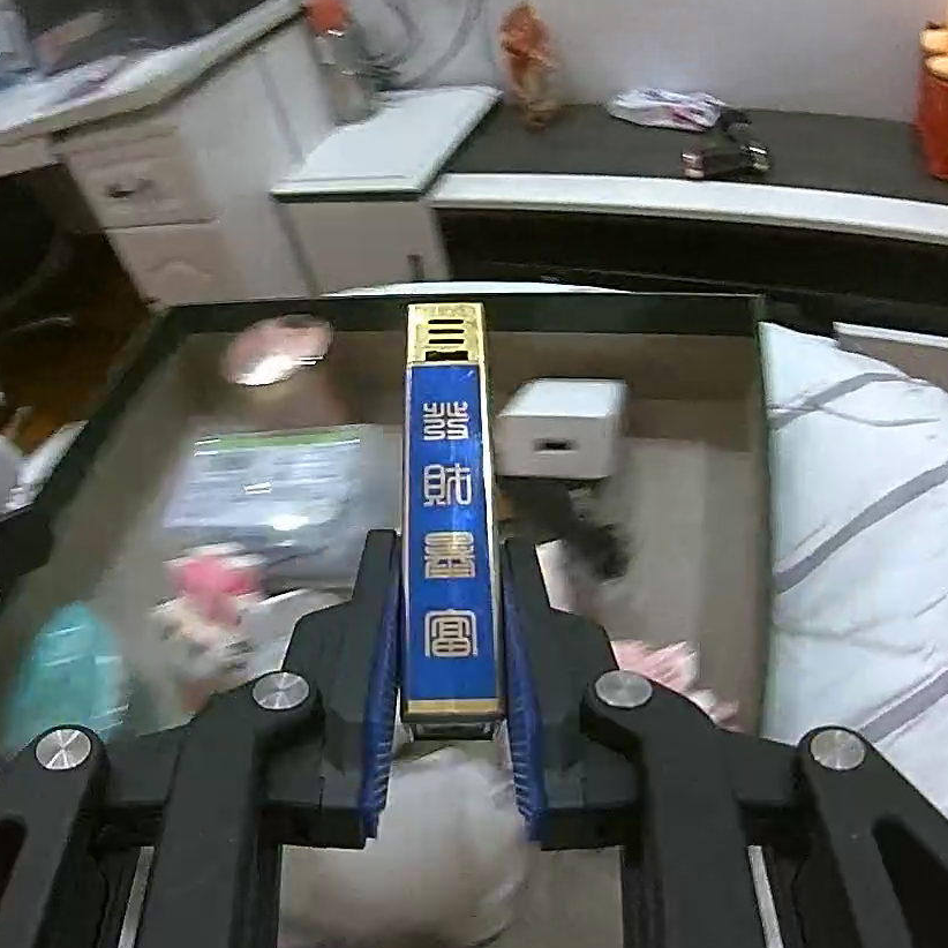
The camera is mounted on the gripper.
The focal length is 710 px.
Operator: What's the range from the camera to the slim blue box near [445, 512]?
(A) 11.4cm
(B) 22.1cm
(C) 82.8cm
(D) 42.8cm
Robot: A
